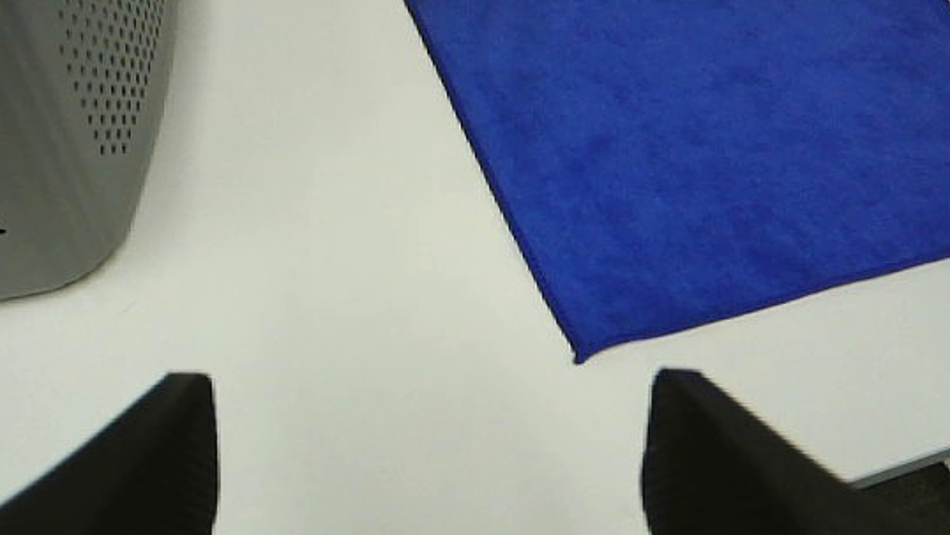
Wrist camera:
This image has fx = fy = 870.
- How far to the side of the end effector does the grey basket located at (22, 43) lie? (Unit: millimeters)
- 156 millimeters left
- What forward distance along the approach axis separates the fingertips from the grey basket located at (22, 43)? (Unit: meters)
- 0.245 meters
